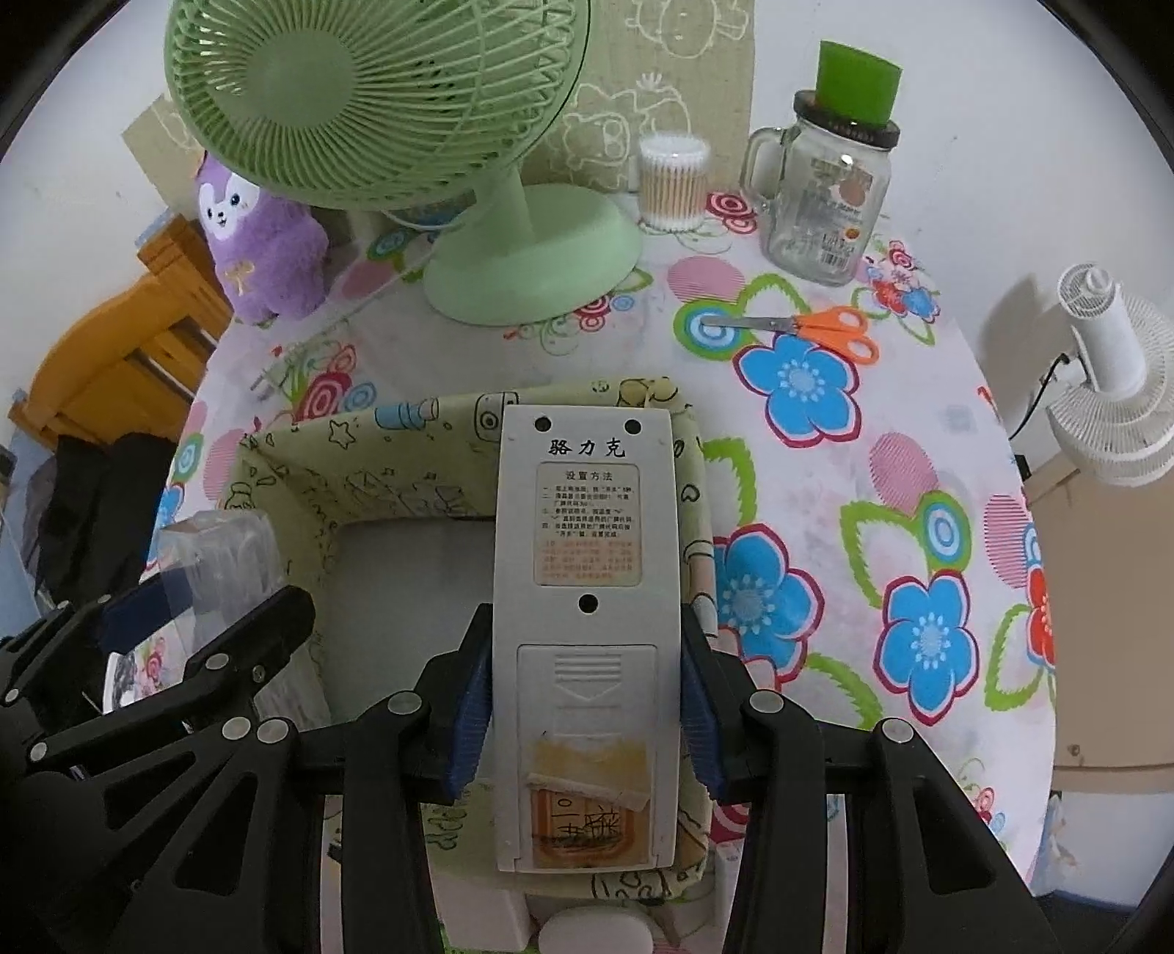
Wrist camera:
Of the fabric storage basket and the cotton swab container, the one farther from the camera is the cotton swab container.
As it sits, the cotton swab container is 7.5 centimetres tall.
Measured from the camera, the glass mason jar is 23.4 centimetres away.
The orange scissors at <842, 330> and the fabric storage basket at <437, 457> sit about 28.1 centimetres from each other.
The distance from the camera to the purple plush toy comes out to 27.4 centimetres.
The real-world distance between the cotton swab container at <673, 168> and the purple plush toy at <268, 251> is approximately 34.0 centimetres.
